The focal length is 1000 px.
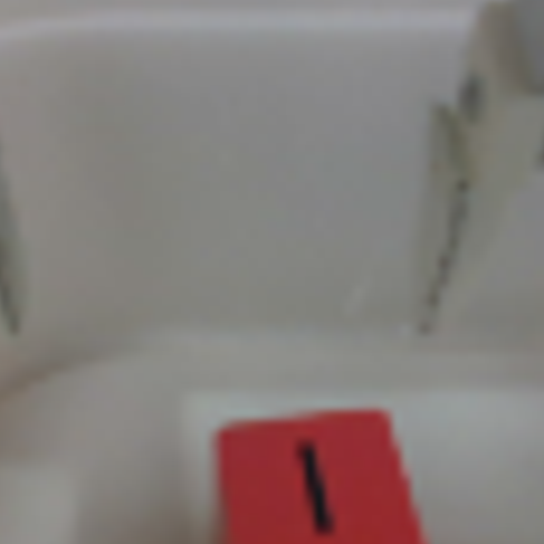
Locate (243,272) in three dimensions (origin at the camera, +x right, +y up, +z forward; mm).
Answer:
(-7, 0, 249)

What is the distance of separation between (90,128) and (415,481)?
0.358 ft

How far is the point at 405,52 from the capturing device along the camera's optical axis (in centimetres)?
21.6

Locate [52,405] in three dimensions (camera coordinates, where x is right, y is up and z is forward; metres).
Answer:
(-0.053, -0.033, 0.243)

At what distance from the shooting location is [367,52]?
216 mm

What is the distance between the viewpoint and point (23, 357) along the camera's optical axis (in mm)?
246

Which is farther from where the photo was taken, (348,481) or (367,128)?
(367,128)

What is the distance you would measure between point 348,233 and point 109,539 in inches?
3.53

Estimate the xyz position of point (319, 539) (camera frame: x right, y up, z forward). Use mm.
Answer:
(9, -48, 181)

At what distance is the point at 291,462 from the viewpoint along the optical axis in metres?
0.19

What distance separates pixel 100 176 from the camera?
0.23 m

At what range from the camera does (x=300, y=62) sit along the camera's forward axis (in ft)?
0.71

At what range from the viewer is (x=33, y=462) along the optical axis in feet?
0.76

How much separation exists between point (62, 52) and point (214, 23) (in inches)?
1.30

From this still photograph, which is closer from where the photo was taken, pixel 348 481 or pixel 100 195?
pixel 348 481

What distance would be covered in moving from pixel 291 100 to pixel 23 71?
5.8 centimetres

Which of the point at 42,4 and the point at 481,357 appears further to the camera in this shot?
the point at 481,357

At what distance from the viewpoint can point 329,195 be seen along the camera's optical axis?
0.24 metres

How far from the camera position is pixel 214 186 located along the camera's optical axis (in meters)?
0.23

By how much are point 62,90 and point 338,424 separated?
0.09 metres

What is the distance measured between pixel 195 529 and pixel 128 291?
0.06 meters
